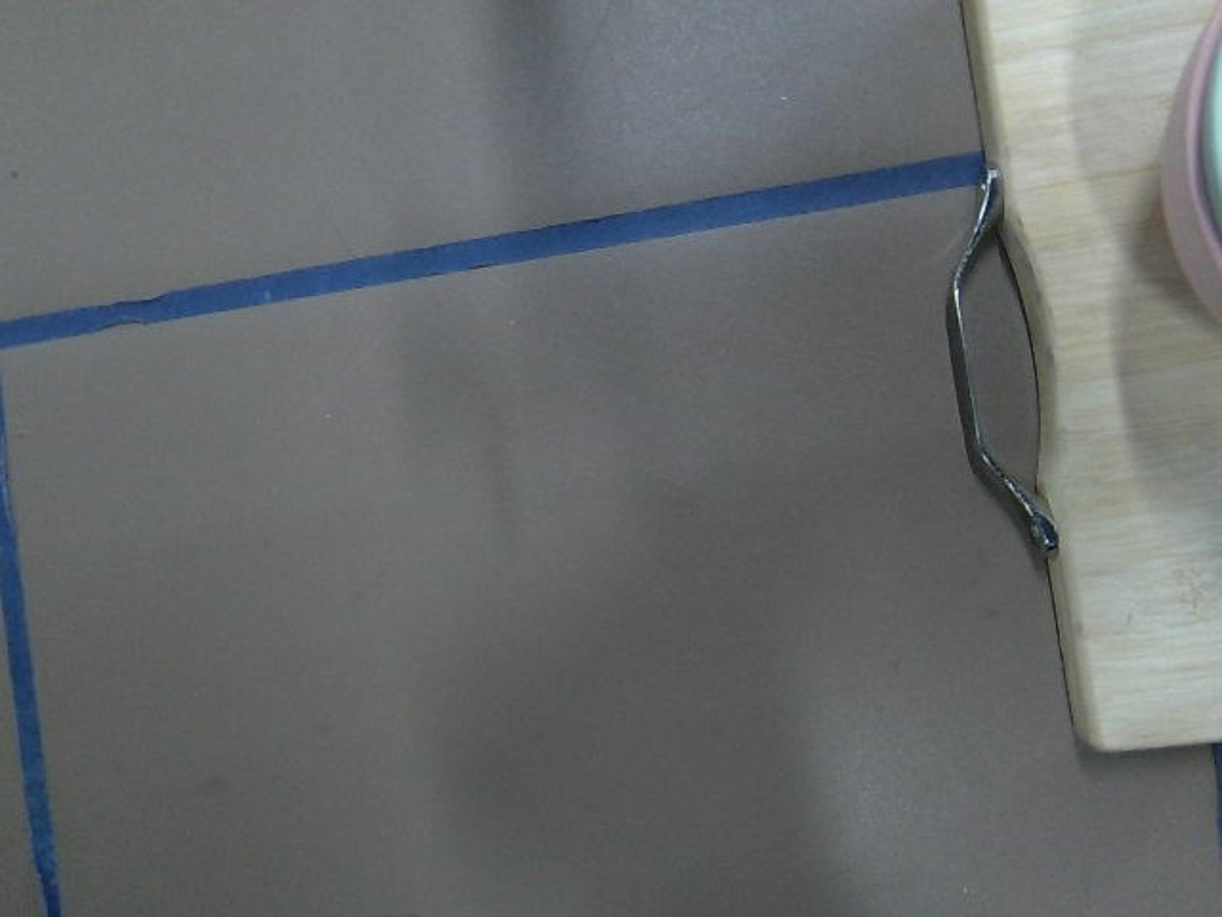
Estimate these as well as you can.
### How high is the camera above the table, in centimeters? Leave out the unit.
29.0

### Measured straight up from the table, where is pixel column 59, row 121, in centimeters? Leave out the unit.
0.0

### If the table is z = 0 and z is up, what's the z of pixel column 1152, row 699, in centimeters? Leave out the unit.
1.5

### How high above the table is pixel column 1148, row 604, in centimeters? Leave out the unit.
1.5

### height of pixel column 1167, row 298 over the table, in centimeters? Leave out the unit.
1.6

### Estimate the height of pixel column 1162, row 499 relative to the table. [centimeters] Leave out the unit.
1.6

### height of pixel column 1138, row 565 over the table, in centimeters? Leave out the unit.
1.5

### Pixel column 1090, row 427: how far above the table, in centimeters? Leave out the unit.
1.5

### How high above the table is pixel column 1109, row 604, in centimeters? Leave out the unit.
1.5

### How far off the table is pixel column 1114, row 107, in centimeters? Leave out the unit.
1.6

